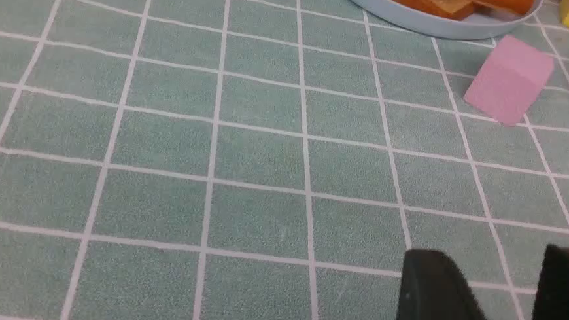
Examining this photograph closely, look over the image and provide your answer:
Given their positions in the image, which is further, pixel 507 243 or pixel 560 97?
pixel 560 97

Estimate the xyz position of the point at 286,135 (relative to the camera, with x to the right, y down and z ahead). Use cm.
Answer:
(0.1, -1.3, 29.8)

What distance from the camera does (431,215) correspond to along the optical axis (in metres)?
0.285

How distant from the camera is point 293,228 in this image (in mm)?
258

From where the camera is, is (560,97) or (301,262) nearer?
(301,262)

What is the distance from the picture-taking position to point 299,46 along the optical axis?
1.160 ft

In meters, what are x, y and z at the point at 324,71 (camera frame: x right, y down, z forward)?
(0.023, -0.051, 0.343)

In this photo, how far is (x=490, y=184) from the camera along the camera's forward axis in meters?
0.312

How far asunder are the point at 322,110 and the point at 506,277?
0.122 meters

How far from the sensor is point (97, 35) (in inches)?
12.37

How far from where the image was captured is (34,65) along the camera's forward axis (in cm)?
28.7

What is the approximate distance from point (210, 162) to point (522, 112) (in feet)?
0.610

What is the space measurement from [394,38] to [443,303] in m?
0.311

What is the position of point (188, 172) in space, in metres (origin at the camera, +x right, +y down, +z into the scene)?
(-0.044, 0.006, 0.265)

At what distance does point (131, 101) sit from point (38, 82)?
0.146 feet

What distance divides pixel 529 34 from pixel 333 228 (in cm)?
26.0

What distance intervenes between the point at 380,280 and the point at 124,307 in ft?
0.345

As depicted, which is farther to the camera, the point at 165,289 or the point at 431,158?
the point at 431,158

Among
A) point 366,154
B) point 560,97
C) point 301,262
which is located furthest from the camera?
point 560,97

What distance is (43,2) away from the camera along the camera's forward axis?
0.322 metres

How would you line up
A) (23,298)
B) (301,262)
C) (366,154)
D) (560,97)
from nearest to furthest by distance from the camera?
(23,298), (301,262), (366,154), (560,97)

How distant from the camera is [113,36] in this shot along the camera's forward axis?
0.318m

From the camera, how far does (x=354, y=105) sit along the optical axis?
329 mm
